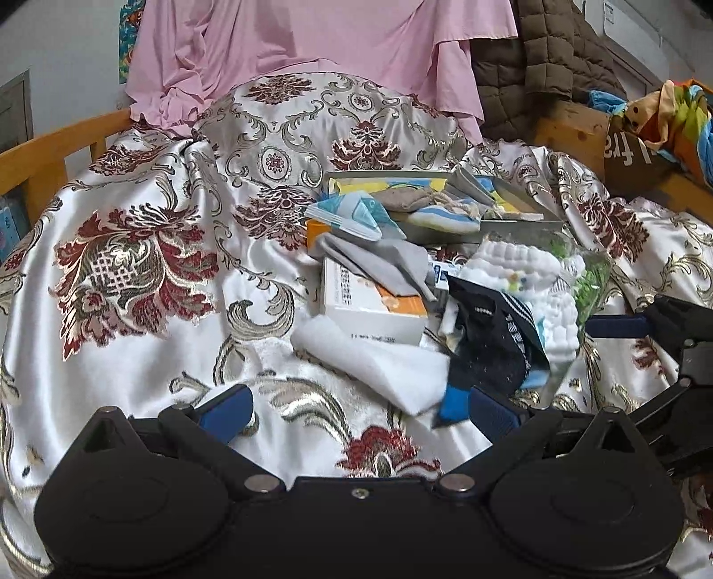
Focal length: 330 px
Taking depth into account, the spot at 97,195 and the spot at 527,193 are 0.69 meters apart.
The picture puts the spot at 459,65 at a depth of 0.74 meters.
The front-to-back separation from the spot at 527,193 back to the spot at 274,69 is 0.19 meters.
Seen from the camera, the spot at 97,195 lies at a depth of 0.25 meters.
From the viewpoint of this photo, the spot at 216,109 is 0.64 meters away.
